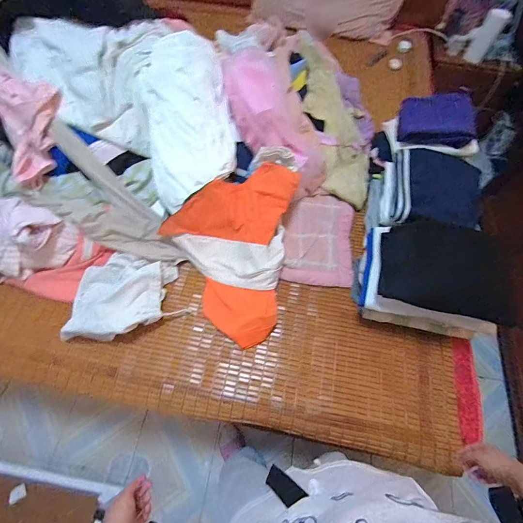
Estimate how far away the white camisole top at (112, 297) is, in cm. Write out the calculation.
Endpoints: (61, 338), (176, 265)
True span ≈ 40.0 cm
Span in the image = √((176 − 61)² + (338 − 265)²) = 136 px
Focal length ≈ 310 px
Depth = focal length × true span ÷ span in the image = 310 × 40.0 ÷ 136 = 91.2 cm
